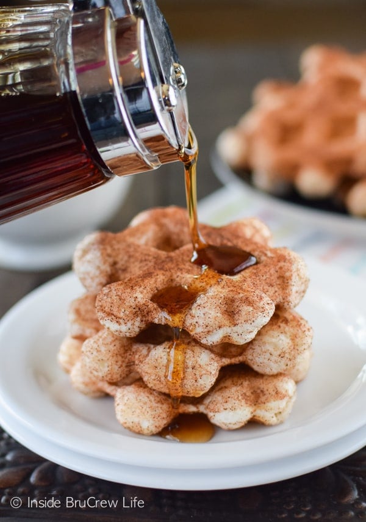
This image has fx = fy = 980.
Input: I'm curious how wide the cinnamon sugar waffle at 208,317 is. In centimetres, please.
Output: Approx. 9.5 centimetres.
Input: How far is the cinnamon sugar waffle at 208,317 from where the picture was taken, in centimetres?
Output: Approx. 36.6 centimetres.
